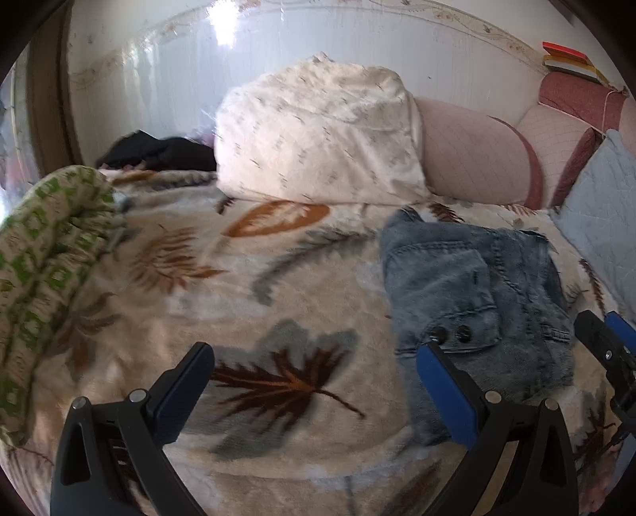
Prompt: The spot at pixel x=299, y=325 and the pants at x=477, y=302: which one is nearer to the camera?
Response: The pants at x=477, y=302 is closer to the camera.

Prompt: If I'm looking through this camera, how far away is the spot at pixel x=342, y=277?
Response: The spot at pixel x=342, y=277 sits about 10.6in away.

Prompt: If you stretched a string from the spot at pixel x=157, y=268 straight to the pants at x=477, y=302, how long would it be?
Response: Roughly 13.9in in a straight line.

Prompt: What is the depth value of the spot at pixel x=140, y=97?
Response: 21.5in.

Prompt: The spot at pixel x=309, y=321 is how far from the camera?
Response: I'd say 8.9in.

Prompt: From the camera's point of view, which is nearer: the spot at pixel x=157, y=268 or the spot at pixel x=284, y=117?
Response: The spot at pixel x=157, y=268 is in front.

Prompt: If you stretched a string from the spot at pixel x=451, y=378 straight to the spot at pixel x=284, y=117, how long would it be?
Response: Close to 16.3in.

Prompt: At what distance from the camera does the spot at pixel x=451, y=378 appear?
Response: The spot at pixel x=451, y=378 sits about 2.9in away.

